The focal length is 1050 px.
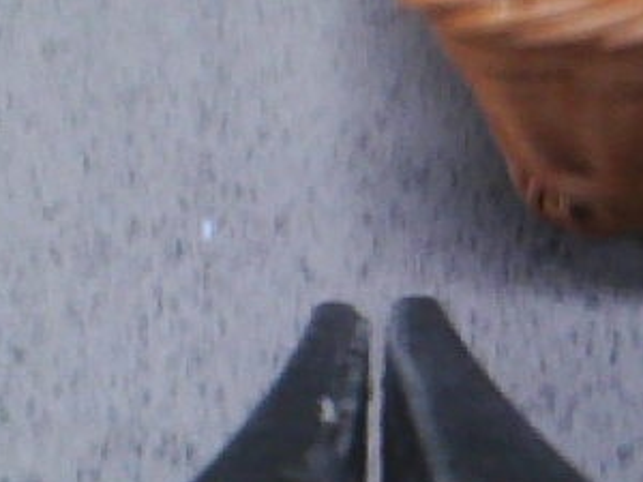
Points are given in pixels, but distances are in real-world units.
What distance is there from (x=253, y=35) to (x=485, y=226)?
3.86 inches

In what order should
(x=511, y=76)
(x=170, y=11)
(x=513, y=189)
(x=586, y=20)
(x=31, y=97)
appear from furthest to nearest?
(x=170, y=11) → (x=31, y=97) → (x=513, y=189) → (x=511, y=76) → (x=586, y=20)

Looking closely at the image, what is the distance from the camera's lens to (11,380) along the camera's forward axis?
0.19 meters

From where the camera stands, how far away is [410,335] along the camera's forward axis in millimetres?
101

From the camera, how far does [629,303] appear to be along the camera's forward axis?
0.19 meters

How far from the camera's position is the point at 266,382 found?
7.25 inches

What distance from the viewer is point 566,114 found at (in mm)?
175

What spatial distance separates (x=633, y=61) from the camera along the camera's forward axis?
0.16 metres

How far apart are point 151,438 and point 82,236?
2.20 inches

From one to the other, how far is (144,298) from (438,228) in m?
0.06

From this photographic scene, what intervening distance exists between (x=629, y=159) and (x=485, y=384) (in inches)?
4.09

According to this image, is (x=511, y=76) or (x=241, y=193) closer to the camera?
(x=511, y=76)

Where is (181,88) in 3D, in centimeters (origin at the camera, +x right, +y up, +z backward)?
(-3.5, 3.7, -25.9)

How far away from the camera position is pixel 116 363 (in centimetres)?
18.9

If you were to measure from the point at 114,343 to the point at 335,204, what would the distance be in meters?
0.05

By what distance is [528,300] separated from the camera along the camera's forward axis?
19.6 cm

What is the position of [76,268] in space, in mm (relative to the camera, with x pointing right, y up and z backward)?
(-47, -5, -209)

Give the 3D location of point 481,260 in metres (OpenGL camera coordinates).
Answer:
(0.031, -0.004, -0.205)

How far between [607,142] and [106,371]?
0.312 ft

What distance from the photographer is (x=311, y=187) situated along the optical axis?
8.87 inches

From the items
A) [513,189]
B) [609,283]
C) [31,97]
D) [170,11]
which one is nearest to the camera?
[609,283]

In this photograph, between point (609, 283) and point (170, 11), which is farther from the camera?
point (170, 11)
